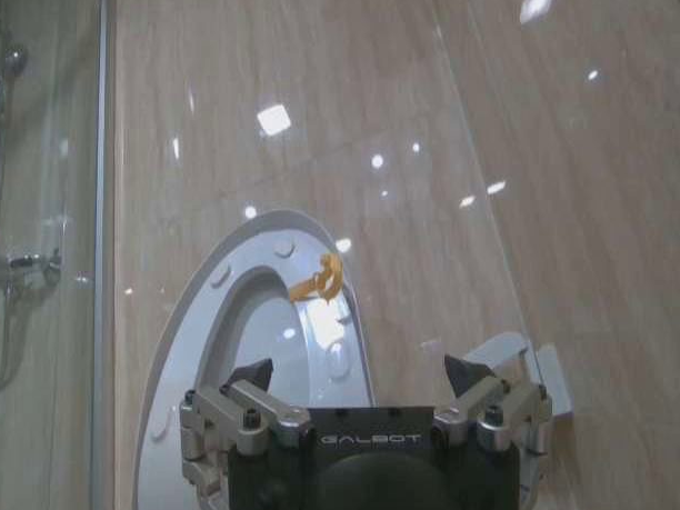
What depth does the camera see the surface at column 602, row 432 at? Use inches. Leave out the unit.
17.4
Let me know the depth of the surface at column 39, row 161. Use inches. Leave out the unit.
47.4
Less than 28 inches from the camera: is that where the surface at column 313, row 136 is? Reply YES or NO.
NO.
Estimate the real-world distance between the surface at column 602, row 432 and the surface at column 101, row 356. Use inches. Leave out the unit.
43.5
